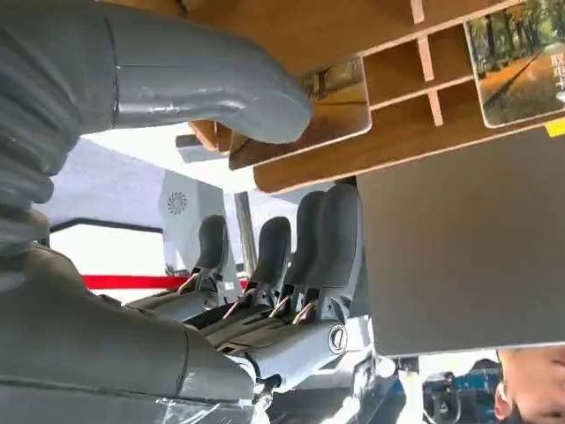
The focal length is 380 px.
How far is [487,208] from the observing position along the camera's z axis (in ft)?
0.844

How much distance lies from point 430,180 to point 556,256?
0.095 m

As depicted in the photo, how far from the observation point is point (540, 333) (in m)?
0.216

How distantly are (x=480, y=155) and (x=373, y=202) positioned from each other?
0.276 feet

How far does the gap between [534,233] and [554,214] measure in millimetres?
18

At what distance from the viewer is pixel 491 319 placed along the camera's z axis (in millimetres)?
231

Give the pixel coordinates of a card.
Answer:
(342, 96)

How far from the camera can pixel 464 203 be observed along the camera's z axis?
265mm

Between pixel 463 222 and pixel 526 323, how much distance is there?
0.244 feet

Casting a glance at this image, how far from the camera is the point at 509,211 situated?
0.821 ft

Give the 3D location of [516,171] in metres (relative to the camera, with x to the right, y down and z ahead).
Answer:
(0.163, -0.028, 0.258)

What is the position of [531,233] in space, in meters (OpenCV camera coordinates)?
(0.160, 0.014, 0.239)

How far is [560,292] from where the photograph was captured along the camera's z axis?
22.0cm

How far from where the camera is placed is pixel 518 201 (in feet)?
0.820

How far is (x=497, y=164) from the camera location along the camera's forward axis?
26.6 centimetres
